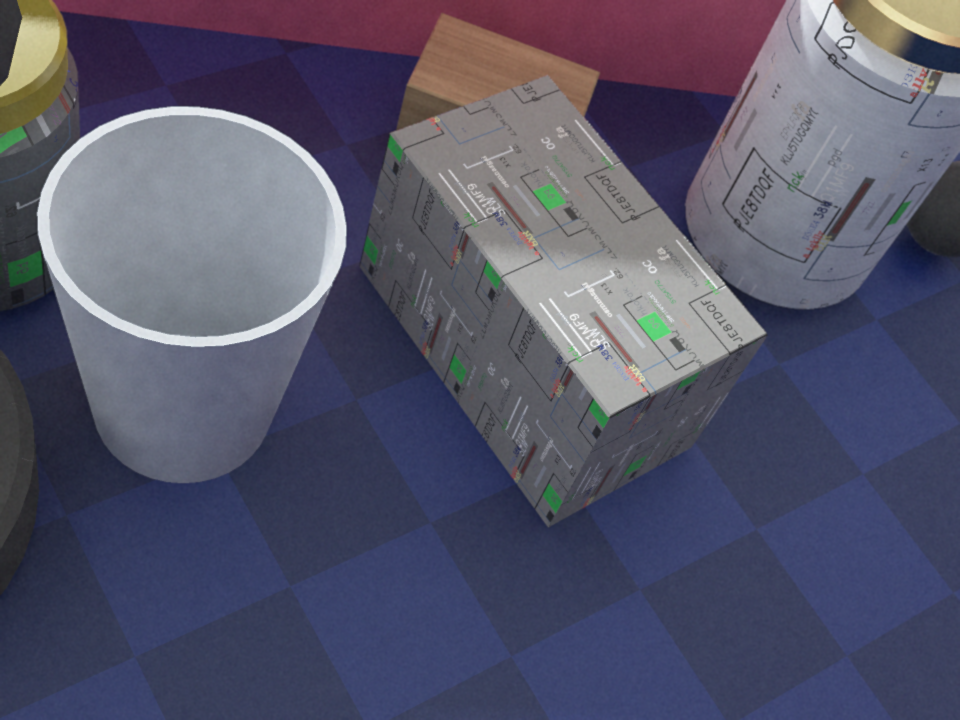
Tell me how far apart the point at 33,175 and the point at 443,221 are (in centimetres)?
12.9

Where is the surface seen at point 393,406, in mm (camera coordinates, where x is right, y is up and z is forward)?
(-31, -17, 494)

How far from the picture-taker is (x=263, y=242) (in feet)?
1.46

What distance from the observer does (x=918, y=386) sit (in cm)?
55.0

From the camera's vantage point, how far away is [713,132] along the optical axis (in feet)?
1.98

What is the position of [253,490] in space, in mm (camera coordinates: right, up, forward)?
(-76, -44, 465)

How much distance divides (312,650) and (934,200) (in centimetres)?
31.1

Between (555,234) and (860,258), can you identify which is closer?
(555,234)

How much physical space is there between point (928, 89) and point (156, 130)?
0.24 metres

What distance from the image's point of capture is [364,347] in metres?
0.51

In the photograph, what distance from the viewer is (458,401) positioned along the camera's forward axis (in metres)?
0.50

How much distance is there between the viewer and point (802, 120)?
18.95 inches

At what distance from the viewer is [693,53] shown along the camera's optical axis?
596 millimetres

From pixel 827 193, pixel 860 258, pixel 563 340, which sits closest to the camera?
pixel 563 340

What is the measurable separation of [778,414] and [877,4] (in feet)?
0.53

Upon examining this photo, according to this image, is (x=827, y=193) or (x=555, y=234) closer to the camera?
(x=555, y=234)

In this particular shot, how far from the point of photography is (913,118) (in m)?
0.46
